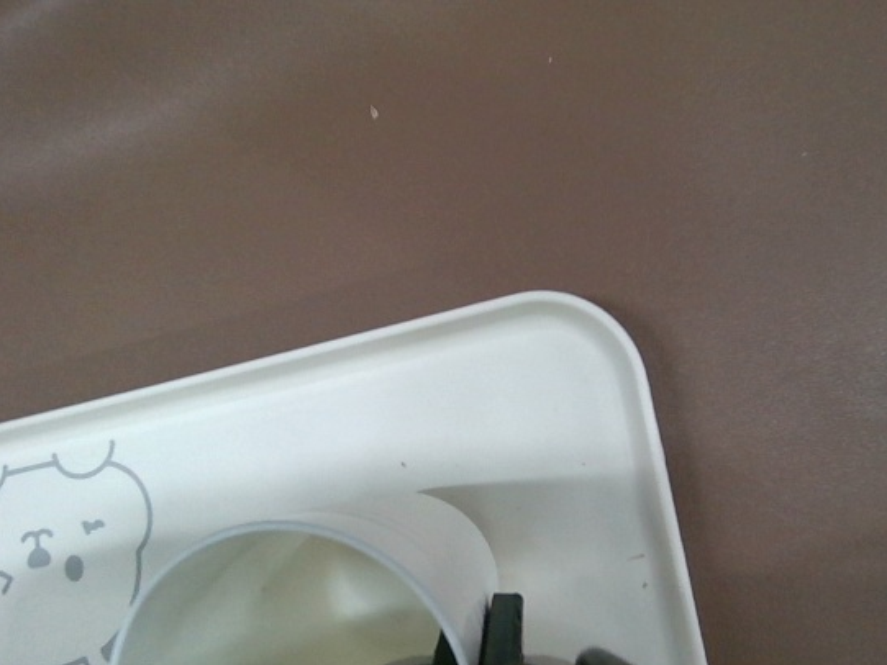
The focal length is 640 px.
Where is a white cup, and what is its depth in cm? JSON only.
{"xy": [322, 597], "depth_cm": 19.2}
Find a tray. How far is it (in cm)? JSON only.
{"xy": [505, 408], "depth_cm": 20.4}
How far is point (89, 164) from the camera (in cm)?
25.0
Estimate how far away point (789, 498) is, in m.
0.19
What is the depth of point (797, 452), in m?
0.19
